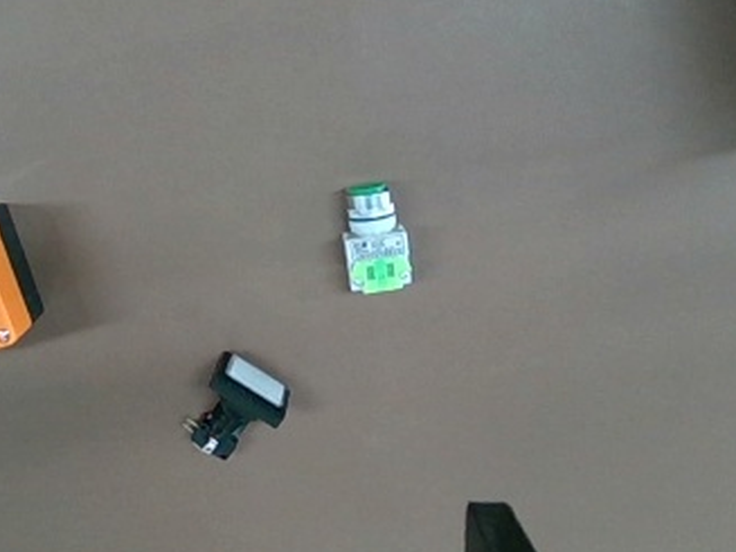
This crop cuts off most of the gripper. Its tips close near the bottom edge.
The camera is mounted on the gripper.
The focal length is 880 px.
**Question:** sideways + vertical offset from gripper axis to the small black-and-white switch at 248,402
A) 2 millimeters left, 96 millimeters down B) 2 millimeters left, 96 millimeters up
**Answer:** A) 2 millimeters left, 96 millimeters down

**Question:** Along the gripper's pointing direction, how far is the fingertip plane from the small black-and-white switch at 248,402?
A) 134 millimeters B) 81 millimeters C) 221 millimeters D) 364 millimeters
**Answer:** D) 364 millimeters

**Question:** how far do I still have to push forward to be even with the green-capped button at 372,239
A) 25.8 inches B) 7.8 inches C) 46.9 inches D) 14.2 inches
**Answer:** D) 14.2 inches

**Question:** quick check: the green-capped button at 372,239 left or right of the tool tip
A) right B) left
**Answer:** A) right

